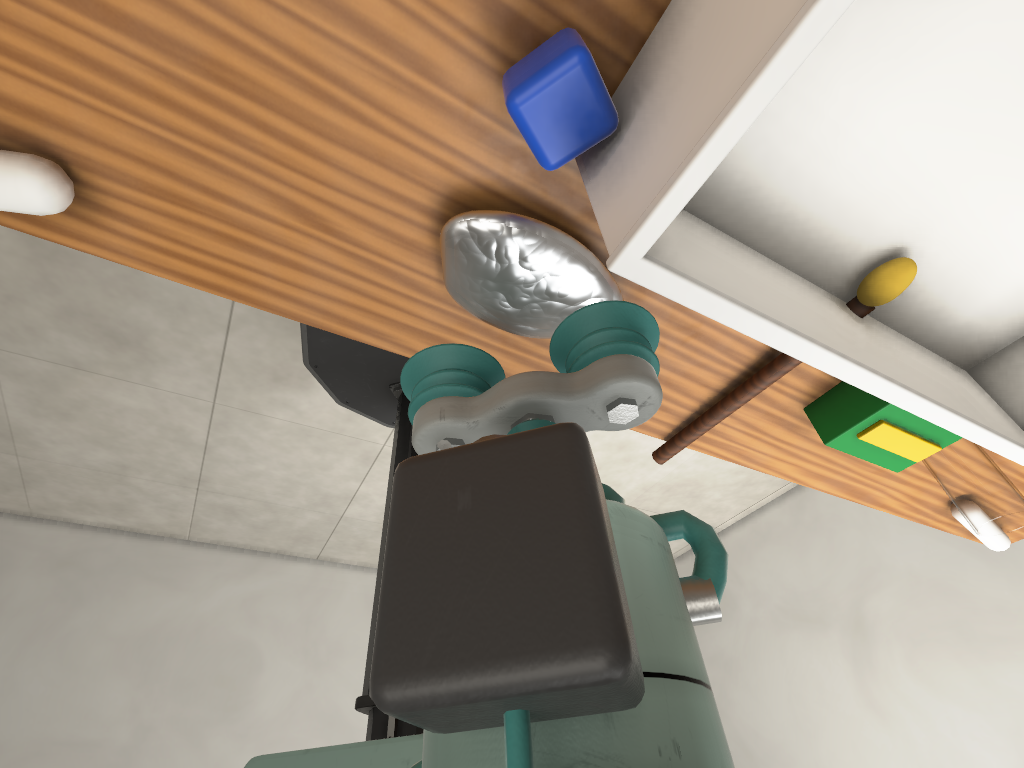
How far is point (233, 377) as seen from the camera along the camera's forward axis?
4.934 feet

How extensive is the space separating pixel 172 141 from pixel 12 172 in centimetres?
8.6

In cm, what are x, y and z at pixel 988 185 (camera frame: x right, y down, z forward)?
(34.0, -14.2, 35.9)

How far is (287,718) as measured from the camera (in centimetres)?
197.5

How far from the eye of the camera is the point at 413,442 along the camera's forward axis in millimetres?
140

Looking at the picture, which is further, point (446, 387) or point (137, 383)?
point (137, 383)

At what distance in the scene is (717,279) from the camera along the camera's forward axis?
0.956ft

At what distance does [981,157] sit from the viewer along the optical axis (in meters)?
0.343

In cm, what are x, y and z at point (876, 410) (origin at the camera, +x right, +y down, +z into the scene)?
(34.7, 2.5, 47.8)

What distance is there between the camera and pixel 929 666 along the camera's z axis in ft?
5.292

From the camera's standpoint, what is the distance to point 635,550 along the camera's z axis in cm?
9.0

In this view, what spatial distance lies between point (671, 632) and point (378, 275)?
357mm

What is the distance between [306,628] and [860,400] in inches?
93.09

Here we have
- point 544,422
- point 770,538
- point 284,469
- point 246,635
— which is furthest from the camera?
point 770,538

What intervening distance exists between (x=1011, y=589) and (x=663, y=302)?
1860 millimetres

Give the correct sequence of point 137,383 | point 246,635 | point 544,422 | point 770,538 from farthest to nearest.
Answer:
1. point 770,538
2. point 246,635
3. point 137,383
4. point 544,422

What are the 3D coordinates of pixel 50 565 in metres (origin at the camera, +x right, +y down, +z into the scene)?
(-1.762, 0.693, 1.918)

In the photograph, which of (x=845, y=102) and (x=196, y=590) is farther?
(x=196, y=590)

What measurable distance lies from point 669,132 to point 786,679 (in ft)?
7.872

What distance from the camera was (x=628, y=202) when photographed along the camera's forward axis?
0.250m

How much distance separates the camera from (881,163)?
342mm

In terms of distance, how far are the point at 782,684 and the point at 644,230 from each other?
7.864 feet

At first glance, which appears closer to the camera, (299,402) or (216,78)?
(216,78)
